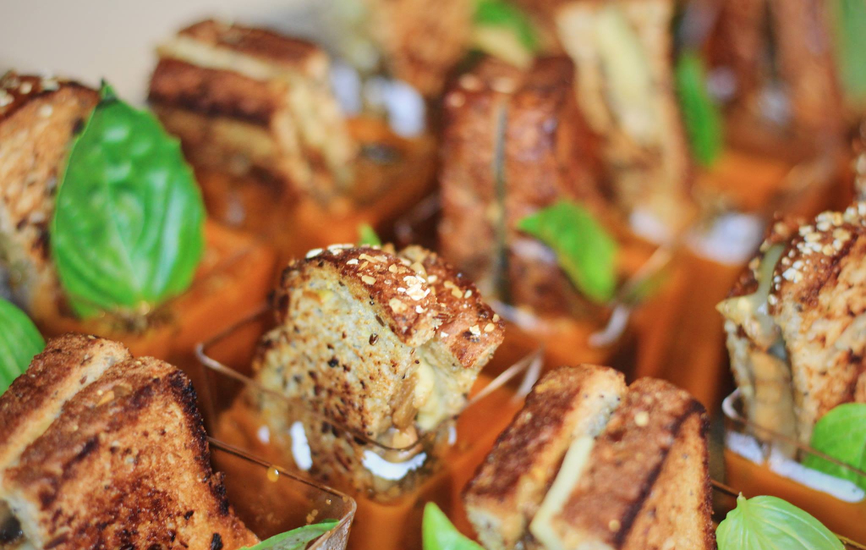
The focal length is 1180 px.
**Question:** Work out how far the green basil leaf at (124, 213) is from the camera's viewpoint. Reply in plain English.
**Answer:** The green basil leaf at (124, 213) sits about 0.222 meters away.

**Question:** Looking at the green basil leaf at (124, 213), how wide is it? Reply in plain English.
**Answer:** Around 0.028 meters across.

**Question:** What's the depth to the grilled sandwich at (513, 177)? Reply in plain English.
**Answer:** Roughly 0.247 meters from the viewpoint.

